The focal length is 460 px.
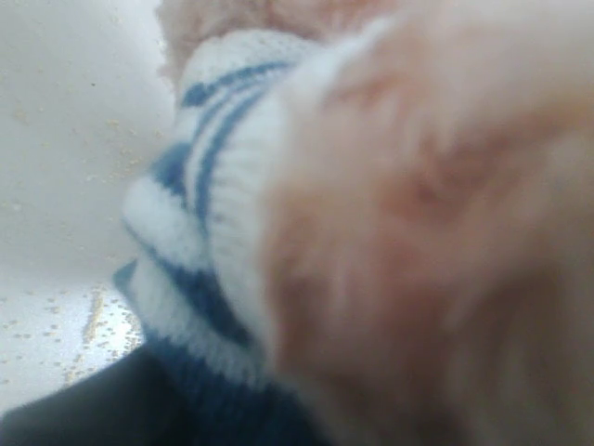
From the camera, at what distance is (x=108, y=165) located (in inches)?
8.84

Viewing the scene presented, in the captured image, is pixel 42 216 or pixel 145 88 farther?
pixel 145 88

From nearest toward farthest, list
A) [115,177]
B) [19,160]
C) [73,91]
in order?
1. [19,160]
2. [73,91]
3. [115,177]

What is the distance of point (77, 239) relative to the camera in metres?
0.210

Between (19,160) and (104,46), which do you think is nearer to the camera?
(19,160)

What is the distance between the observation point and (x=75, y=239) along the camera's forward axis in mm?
209

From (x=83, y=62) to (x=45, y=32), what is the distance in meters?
0.021

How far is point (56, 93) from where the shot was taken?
0.193 m

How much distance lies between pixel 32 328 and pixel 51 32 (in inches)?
4.80

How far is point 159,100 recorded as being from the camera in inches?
10.22

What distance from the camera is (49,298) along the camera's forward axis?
198 millimetres

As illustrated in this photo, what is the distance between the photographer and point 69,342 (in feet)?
0.687

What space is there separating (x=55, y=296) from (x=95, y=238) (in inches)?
1.26

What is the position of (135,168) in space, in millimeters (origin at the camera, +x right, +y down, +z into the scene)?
(-85, -18, 244)

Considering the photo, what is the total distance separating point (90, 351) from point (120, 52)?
146mm

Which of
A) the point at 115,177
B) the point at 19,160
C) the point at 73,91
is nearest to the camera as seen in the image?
the point at 19,160

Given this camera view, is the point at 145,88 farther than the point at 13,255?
Yes

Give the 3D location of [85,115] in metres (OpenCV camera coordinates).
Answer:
(-0.095, -0.039, 0.210)

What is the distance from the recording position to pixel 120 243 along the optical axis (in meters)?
0.236

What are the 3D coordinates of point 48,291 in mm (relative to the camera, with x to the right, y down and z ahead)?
(-105, 38, 197)

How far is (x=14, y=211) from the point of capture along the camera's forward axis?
17.9 centimetres

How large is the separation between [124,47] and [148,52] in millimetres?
20

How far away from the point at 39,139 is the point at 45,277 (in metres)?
0.057
